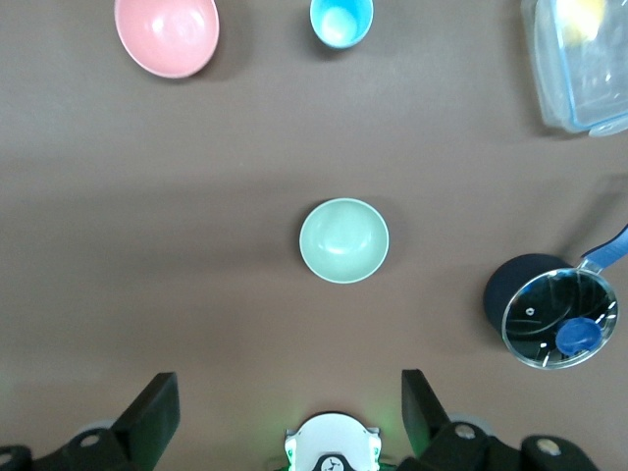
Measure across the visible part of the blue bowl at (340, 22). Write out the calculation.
Actual size: about 7.7 cm
Edge pixels: (312, 24), (370, 24)
Size in pixels = 370 - 312 = 58 px
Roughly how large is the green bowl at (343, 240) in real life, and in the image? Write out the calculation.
Actual size: about 13.9 cm
Edge pixels: (299, 240), (388, 240)
Size in pixels = 388 - 299 = 89 px
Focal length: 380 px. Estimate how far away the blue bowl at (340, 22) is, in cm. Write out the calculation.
Depth = focal length * actual size / size in pixels = 380 * 7.7 / 58 = 50.4 cm
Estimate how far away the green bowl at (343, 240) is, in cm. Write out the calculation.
Depth = focal length * actual size / size in pixels = 380 * 13.9 / 89 = 59.3 cm
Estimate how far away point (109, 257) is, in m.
0.648
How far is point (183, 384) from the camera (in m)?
0.720
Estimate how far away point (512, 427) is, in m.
0.726
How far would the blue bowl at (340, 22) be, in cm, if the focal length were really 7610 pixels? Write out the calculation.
Depth = focal length * actual size / size in pixels = 7610 * 7.7 / 58 = 1010.3 cm
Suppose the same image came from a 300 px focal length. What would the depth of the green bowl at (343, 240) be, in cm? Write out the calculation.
Depth = focal length * actual size / size in pixels = 300 * 13.9 / 89 = 46.9 cm
